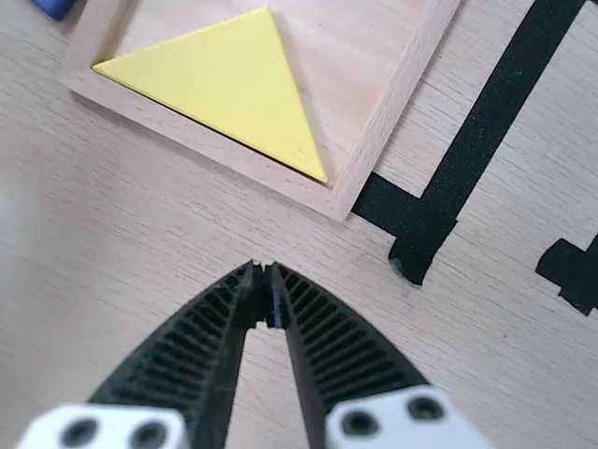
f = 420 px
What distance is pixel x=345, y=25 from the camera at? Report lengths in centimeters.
16.7cm.

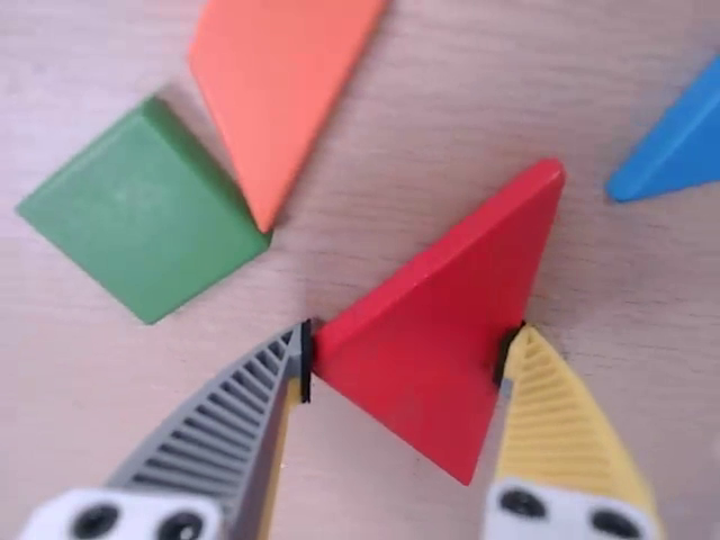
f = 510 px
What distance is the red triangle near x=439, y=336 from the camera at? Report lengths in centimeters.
11.8cm.

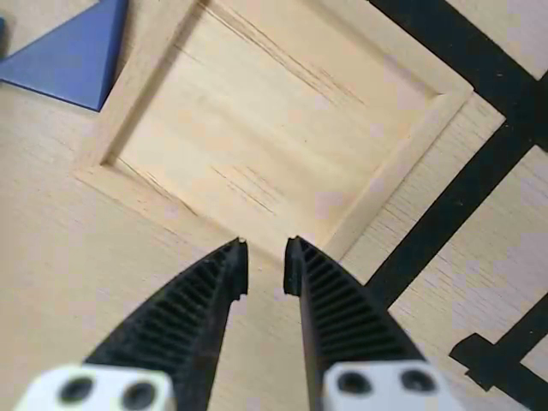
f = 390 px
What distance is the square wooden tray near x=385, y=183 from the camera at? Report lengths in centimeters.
17.4cm.

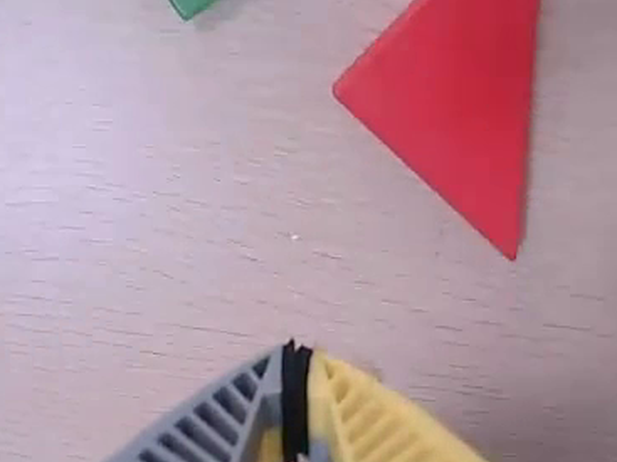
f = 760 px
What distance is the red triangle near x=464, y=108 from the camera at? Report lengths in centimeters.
19.1cm.

